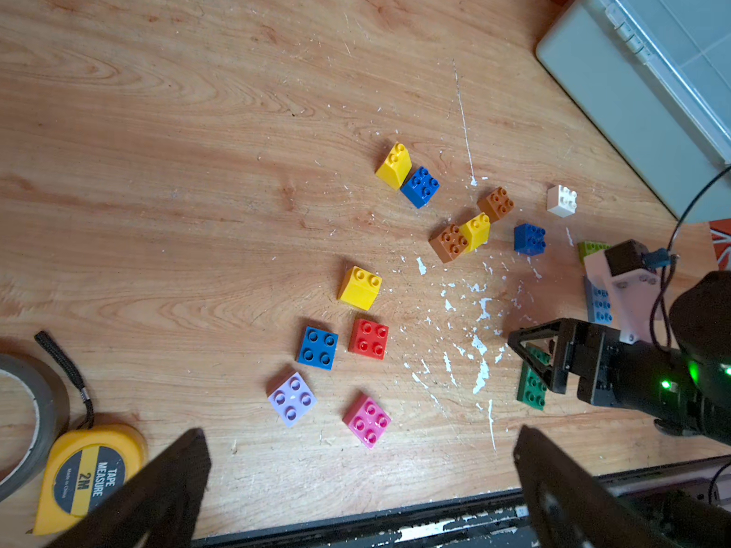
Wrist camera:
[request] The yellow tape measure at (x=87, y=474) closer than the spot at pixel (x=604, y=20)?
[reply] Yep.
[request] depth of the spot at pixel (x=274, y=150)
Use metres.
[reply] It's about 0.324 metres away.
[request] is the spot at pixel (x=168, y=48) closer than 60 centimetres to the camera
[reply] Yep.
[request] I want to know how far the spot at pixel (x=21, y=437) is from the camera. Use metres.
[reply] It's roughly 0.219 metres from the lens.
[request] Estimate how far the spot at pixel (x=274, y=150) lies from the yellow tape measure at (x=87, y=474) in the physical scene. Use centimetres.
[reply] 29.3 centimetres
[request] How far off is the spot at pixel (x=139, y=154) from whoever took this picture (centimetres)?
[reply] That's 27.9 centimetres.
